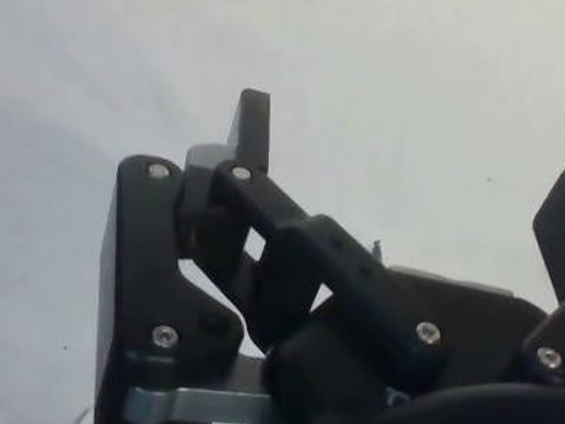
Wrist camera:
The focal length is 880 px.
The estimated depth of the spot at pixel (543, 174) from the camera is 68 cm.
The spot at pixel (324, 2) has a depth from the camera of 57 cm.
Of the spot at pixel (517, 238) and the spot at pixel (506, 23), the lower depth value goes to the spot at pixel (506, 23).
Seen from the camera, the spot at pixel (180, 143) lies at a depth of 64 cm.
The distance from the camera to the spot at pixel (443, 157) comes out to 66 cm.
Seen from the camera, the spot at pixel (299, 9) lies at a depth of 58 cm.
